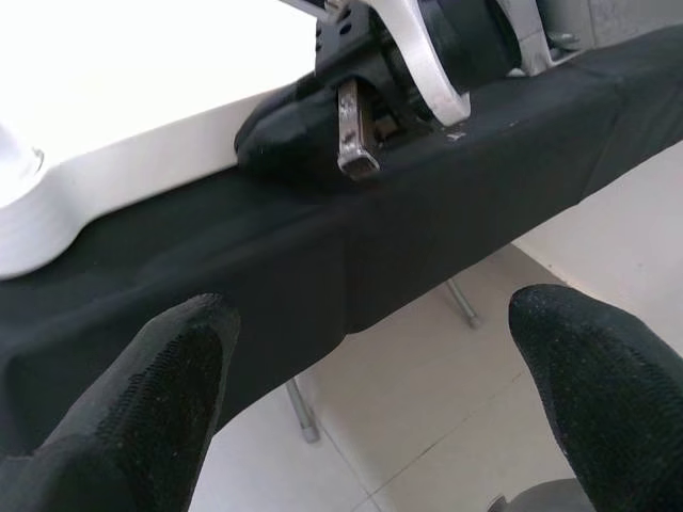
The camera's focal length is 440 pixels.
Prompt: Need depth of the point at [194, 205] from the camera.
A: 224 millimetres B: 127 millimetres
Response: A: 224 millimetres

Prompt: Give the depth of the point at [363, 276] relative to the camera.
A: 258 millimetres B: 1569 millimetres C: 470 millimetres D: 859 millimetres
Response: A: 258 millimetres

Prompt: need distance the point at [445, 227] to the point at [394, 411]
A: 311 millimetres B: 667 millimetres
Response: B: 667 millimetres

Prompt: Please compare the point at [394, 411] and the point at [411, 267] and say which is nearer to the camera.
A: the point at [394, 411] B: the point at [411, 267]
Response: B: the point at [411, 267]

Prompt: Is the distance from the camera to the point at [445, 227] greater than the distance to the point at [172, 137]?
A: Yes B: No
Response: A: Yes

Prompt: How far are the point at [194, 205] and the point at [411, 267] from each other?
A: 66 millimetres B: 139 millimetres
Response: B: 139 millimetres

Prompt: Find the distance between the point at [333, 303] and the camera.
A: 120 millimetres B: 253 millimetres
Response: B: 253 millimetres

